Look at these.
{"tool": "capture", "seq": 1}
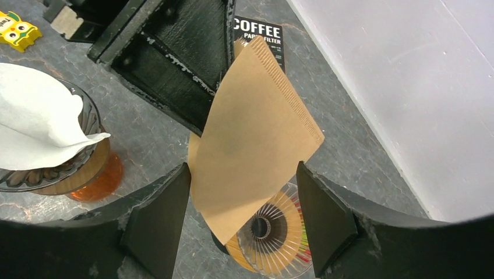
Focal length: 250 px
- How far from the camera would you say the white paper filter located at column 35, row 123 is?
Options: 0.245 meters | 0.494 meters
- 0.245 meters
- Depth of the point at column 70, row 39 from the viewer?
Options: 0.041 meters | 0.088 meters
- 0.088 meters
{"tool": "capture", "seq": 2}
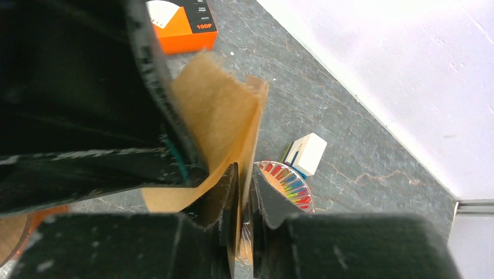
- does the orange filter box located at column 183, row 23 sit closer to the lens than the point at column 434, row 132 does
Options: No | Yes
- Yes
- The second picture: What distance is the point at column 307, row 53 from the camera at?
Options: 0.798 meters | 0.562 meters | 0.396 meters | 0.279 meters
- 0.562 meters
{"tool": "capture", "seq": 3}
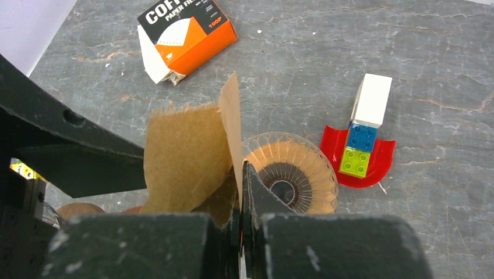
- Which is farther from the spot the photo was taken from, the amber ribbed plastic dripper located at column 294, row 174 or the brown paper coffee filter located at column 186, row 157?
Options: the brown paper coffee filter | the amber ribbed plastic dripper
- the amber ribbed plastic dripper
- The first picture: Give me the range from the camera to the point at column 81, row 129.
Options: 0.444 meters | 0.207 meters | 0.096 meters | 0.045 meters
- 0.207 meters
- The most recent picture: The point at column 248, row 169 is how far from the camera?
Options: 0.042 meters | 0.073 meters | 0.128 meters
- 0.128 meters
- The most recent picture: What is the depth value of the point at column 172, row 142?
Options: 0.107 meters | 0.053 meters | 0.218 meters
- 0.107 meters
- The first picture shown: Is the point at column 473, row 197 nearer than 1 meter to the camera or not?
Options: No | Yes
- Yes
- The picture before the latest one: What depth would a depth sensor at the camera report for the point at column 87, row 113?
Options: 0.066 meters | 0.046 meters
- 0.066 meters
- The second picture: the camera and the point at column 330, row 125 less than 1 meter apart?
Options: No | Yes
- Yes
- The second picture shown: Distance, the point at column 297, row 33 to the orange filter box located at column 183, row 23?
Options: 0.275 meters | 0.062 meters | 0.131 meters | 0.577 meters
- 0.275 meters
